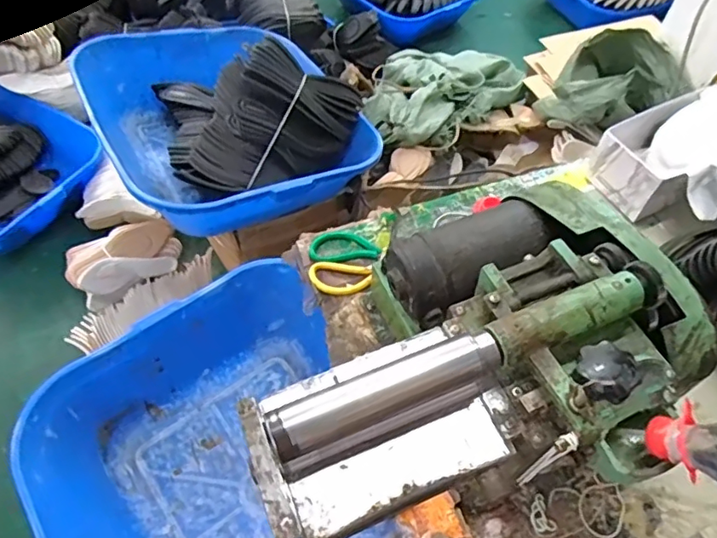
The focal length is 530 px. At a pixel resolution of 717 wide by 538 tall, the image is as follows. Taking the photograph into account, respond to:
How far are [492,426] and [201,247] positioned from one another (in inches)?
51.24

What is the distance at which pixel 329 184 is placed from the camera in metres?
1.067

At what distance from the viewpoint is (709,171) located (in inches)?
29.94

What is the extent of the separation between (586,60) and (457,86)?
0.328 m

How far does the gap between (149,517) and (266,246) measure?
1.863 ft

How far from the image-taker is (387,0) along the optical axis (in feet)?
7.137

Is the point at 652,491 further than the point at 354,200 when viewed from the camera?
No

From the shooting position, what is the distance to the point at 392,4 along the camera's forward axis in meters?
2.166

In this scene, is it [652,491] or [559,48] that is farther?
[559,48]

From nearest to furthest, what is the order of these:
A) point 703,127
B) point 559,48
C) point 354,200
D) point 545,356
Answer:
point 545,356 → point 703,127 → point 354,200 → point 559,48

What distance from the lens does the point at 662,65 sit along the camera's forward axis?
3.926 feet

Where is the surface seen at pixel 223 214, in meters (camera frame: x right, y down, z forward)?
(-0.248, -0.101, 0.984)

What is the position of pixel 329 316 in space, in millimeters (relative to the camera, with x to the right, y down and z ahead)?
(-40, 64, 719)

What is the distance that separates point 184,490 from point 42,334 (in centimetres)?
88.1

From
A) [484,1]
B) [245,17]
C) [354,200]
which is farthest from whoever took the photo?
[484,1]

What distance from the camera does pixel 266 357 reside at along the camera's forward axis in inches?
39.18

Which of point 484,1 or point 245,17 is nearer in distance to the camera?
point 245,17

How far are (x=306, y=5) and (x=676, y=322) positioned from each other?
1.732 metres

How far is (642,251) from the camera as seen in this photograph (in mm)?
491

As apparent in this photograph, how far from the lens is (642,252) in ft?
1.612

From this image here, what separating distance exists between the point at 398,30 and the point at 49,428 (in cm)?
188.5

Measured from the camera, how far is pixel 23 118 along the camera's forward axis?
5.679ft

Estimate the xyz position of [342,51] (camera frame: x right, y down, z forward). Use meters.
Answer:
(-0.053, -0.738, 1.814)
